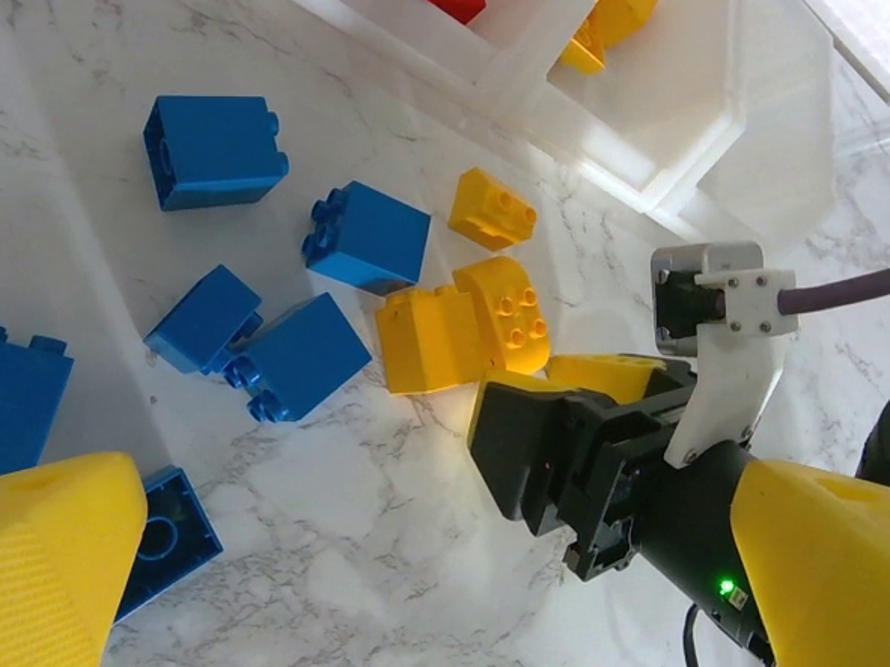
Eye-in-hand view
1. Do you need to move left to be aligned with the yellow block at [488, 214]?
A: No
B: Yes
A: No
2. For the blue lego at [211, 146], what's the left/right correction for the gripper?
A: right by 0.080 metres
B: left by 0.080 metres
B: left by 0.080 metres
3. How far does the hand need to go straight ahead to be even with the yellow block at [488, 214]?
A: 0.194 metres
B: 0.347 metres
C: 0.061 metres
D: 0.109 metres
A: 0.194 metres
4. Measured only along the gripper's pointing direction, how far away from the fingertips is the blue lego at [211, 146]?
A: 0.241 metres
B: 0.135 metres
C: 0.428 metres
D: 0.076 metres
B: 0.135 metres
5. As the gripper's camera sees it, which way, up or down, to aim at the blue lego at [211, 146]?
A: up
B: down
A: up
